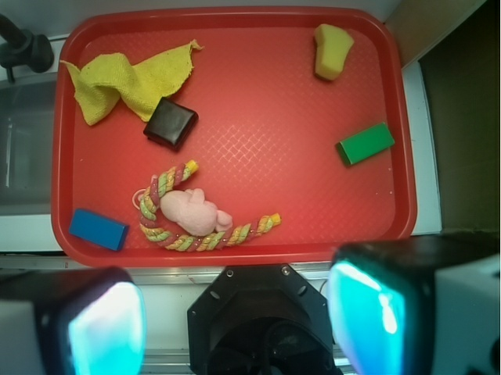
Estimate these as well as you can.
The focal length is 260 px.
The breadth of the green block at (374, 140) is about 1in.
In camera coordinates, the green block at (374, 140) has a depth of 11in.
